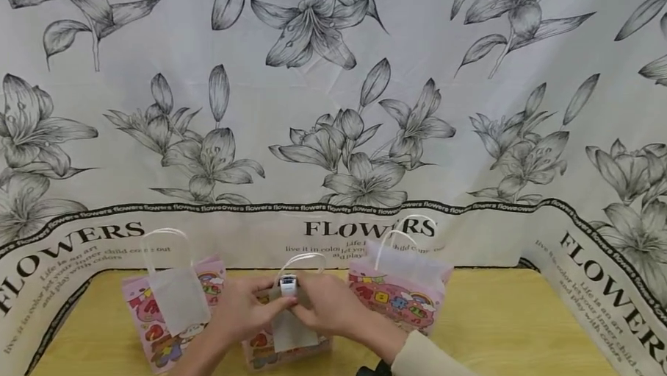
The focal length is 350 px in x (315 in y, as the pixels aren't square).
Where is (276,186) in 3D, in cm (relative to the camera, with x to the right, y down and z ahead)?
(-10.8, -0.3, 67.2)

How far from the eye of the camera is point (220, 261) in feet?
1.852

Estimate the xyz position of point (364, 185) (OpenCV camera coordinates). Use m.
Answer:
(0.059, -0.006, 0.675)

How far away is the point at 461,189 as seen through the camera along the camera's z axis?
69.2cm

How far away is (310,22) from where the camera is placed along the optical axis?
1.623ft

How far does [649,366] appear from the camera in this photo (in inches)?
23.29

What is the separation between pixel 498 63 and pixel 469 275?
514mm

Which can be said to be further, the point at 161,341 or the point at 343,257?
the point at 343,257

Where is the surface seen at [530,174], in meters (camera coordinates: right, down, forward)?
(0.375, -0.030, 0.688)

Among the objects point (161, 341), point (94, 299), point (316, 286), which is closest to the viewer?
point (316, 286)

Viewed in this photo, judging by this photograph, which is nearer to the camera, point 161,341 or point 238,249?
point 161,341

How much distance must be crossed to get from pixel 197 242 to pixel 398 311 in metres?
0.440

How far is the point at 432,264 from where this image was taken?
0.576 meters

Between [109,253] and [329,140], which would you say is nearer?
[329,140]

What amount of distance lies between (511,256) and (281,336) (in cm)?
56.9

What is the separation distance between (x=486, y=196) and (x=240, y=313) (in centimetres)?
51.4

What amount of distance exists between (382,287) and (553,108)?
0.440 metres

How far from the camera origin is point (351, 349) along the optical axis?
24.76 inches

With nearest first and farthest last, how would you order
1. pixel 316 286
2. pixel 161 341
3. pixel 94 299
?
pixel 316 286
pixel 161 341
pixel 94 299

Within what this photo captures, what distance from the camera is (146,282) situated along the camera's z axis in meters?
0.527

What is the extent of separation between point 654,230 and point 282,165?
615 mm

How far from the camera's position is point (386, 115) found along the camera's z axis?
585mm

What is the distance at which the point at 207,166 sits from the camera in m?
0.621
